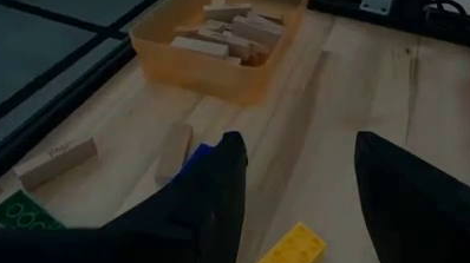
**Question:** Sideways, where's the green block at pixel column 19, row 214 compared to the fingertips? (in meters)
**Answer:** 0.232 m to the left

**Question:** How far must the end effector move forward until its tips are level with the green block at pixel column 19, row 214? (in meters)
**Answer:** around 0.179 m

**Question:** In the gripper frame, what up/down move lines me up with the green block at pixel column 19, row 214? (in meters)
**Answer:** 0.165 m down

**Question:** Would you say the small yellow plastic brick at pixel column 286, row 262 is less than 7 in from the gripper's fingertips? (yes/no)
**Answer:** no

